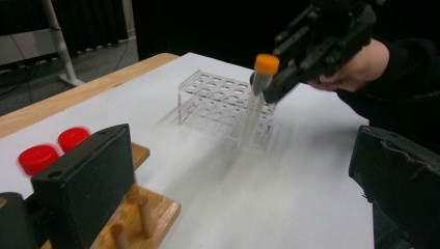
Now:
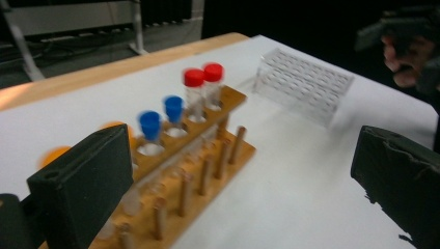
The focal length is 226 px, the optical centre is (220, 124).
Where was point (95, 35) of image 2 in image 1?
[16, 71]
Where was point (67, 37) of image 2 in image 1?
out of view
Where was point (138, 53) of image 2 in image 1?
[72, 84]
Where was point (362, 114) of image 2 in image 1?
[299, 125]
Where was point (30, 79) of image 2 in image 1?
out of view
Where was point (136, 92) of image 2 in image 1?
hidden
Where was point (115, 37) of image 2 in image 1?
[41, 70]
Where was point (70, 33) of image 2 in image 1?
out of view
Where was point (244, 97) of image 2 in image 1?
[147, 150]
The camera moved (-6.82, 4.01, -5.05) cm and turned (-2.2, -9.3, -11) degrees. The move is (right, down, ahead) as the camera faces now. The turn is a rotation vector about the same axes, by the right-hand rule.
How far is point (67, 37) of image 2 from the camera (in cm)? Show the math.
Match in image 1: out of view, so can't triangulate
Depth: about 189.8 cm
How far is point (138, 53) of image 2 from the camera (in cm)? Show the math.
Match in image 1: (72, 84)
Lens distortion: small
Without the rotation = (72, 84) rotated by (2.2, 9.3, 11) degrees = (129, 56)
Parallax in x = 129 - 138 = -9 px, too small to triangulate
Depth: about 182.8 cm
